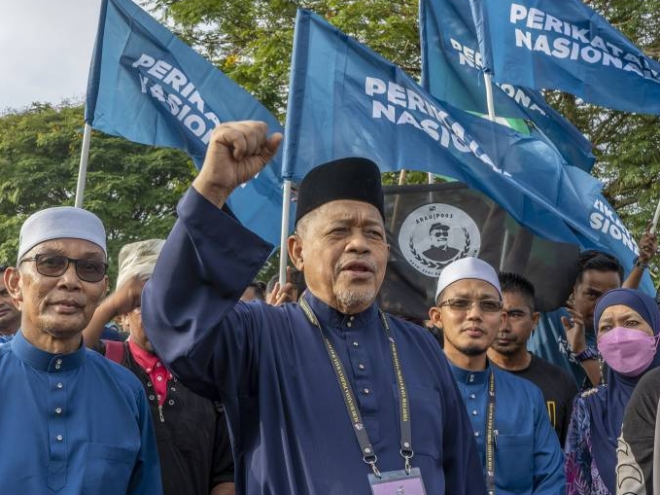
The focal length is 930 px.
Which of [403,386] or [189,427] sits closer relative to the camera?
[403,386]

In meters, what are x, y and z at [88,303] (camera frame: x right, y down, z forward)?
(-0.79, 0.18, 3.07)

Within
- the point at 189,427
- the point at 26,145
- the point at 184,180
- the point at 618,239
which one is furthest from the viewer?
the point at 26,145

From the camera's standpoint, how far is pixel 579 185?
7177 mm

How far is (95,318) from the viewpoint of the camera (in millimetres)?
4207

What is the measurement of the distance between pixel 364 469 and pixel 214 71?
16.9 ft

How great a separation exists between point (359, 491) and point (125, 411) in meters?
0.84

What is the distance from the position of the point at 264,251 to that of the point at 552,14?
18.9 feet

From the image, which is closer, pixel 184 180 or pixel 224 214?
pixel 224 214

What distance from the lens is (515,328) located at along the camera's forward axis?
5.12 meters

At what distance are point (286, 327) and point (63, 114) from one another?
23.0 meters

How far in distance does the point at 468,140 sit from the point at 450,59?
6.64 feet

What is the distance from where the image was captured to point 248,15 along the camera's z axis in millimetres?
13633

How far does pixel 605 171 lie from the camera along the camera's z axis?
13072 millimetres

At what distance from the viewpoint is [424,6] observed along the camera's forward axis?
8.28 meters

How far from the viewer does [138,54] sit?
7080mm

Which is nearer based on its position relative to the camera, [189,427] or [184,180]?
[189,427]

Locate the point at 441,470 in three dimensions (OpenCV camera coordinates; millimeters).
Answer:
(348, 693, 2922)

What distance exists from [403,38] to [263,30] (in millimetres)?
2277

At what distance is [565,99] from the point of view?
1298 cm

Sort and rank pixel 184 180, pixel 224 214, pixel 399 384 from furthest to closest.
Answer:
1. pixel 184 180
2. pixel 399 384
3. pixel 224 214

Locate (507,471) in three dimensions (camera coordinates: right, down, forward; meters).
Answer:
(0.78, 0.98, 4.13)

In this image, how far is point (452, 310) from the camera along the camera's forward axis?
450cm
